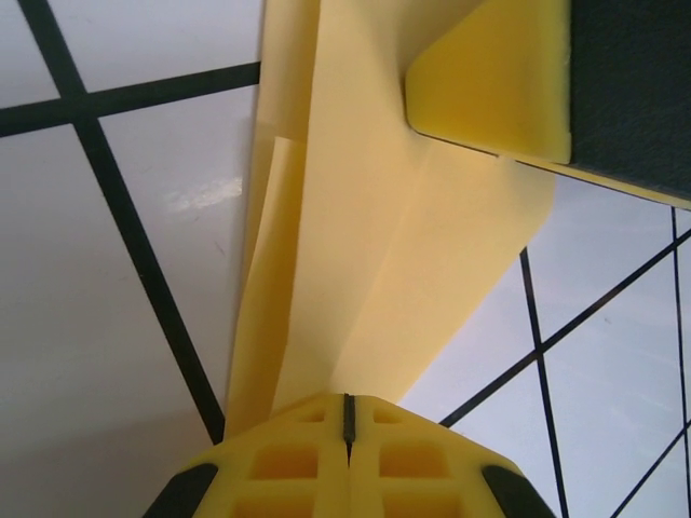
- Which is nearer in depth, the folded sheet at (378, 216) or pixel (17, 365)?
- pixel (17, 365)
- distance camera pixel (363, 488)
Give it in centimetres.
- 5.9 cm
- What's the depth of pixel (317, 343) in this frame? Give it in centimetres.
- 9.4 cm
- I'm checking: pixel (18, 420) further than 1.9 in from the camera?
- yes
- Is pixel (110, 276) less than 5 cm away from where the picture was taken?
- no
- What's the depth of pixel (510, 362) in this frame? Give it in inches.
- 5.3 in
